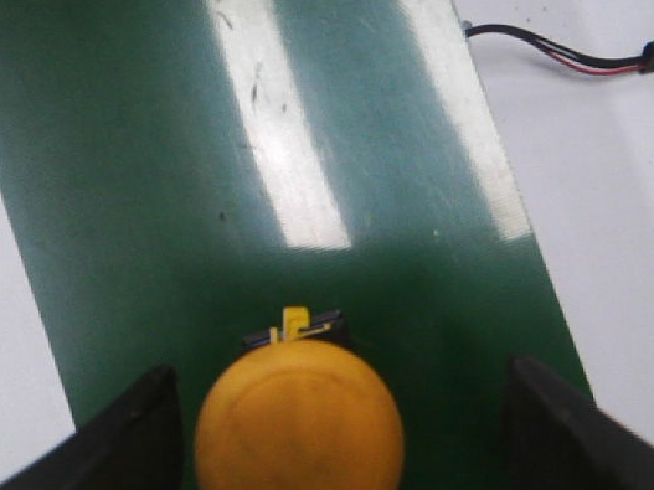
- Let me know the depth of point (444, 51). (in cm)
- Approx. 18.7 cm.
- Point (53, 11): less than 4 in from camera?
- No.
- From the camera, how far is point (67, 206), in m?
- Approx. 0.188 m.
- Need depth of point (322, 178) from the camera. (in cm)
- Approx. 18.7 cm.
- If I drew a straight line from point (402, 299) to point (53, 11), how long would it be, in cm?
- Approx. 13.8 cm.
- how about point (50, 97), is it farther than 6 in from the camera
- Yes.
